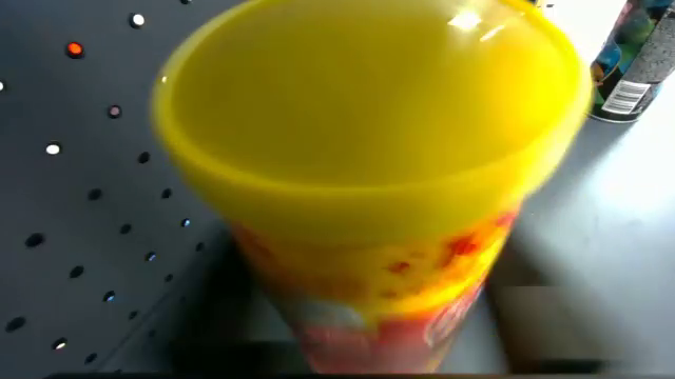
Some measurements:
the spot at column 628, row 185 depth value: 30.2 centimetres
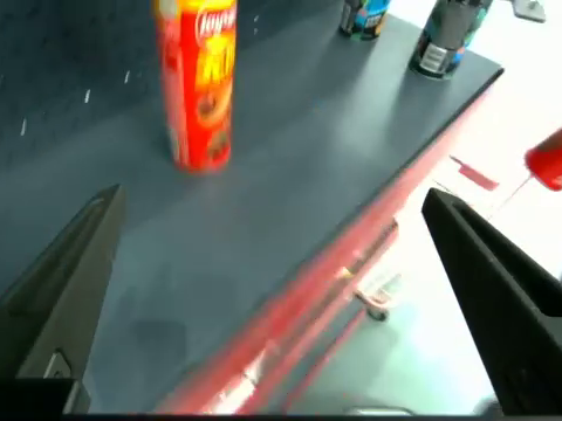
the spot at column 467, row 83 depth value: 57.5 centimetres
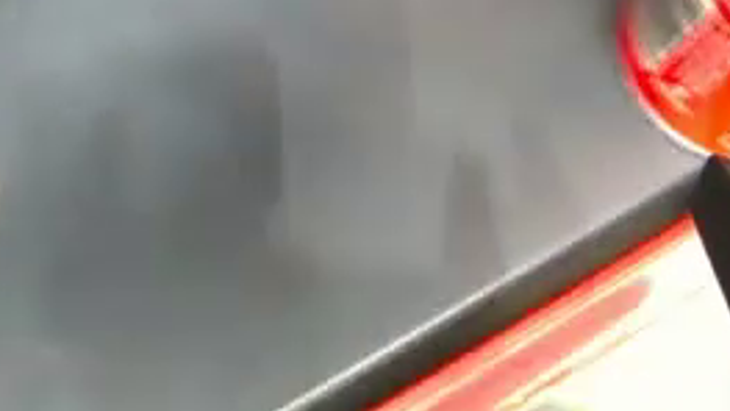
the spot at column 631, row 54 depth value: 25.2 centimetres
